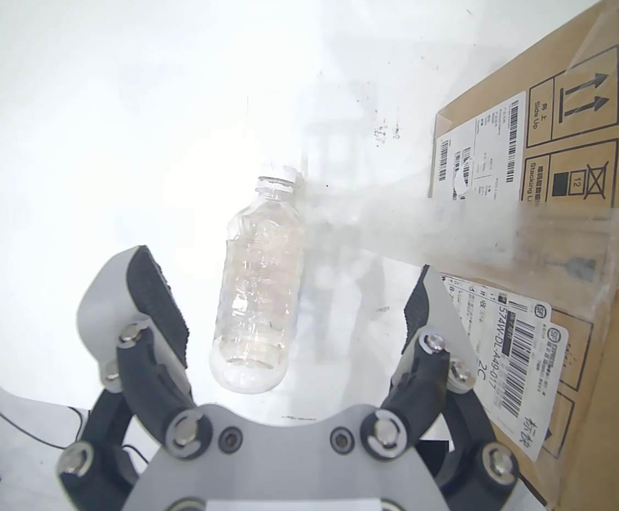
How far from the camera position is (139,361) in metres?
0.07

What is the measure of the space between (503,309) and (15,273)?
0.42m

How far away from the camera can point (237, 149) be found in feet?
0.75

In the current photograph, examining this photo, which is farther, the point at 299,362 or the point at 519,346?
the point at 299,362

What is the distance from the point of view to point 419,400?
0.07 m

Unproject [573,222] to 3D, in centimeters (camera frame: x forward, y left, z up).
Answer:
(11.8, -11.9, 1.5)

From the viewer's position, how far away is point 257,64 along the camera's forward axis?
0.22 meters

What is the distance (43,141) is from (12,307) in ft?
0.56

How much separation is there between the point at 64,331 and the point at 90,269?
7.5 cm

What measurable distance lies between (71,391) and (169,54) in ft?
1.15

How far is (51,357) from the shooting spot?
24.2 cm

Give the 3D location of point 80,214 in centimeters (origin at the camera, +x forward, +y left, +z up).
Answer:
(22.4, 21.5, 3.8)

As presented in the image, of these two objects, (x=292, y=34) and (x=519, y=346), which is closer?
(x=519, y=346)

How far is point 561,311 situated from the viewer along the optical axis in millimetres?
123

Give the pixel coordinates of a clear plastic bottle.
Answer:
(258,286)

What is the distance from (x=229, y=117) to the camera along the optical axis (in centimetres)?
22.4

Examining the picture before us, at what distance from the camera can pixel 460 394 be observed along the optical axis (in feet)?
0.27

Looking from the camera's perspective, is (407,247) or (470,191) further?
(407,247)
